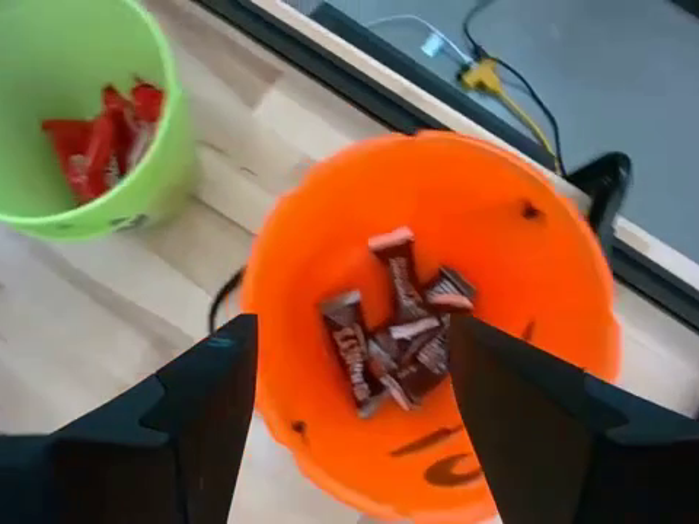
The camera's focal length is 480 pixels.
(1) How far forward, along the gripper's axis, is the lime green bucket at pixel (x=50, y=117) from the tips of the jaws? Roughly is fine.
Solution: 27 cm.
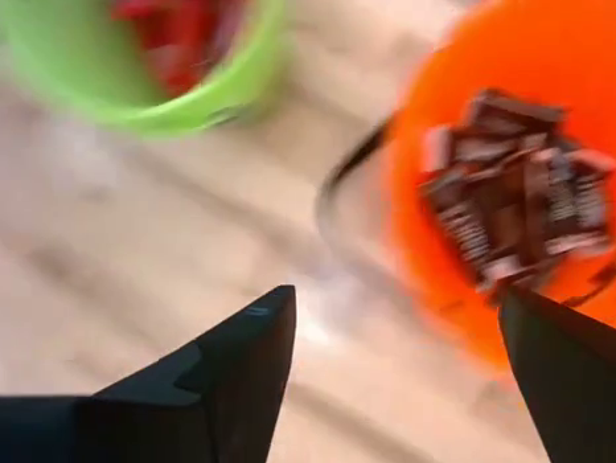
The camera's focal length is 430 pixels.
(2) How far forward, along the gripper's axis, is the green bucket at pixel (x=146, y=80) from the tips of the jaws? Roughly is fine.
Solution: 22 cm.
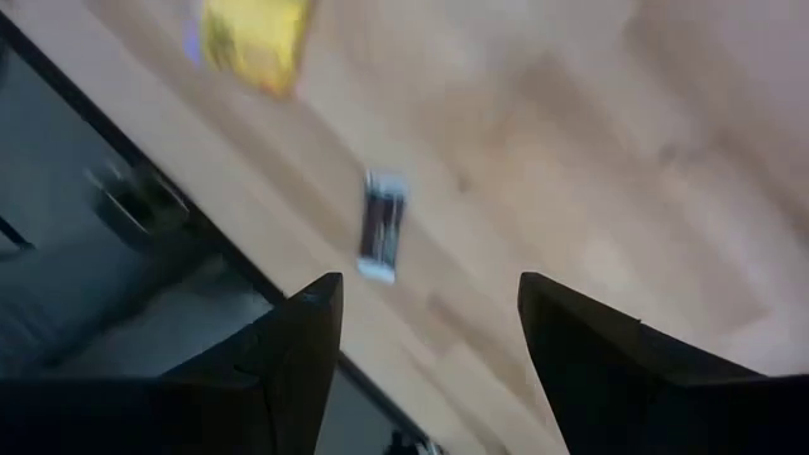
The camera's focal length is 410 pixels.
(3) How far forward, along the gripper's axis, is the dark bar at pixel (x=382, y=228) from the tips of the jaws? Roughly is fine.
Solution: 19 cm.
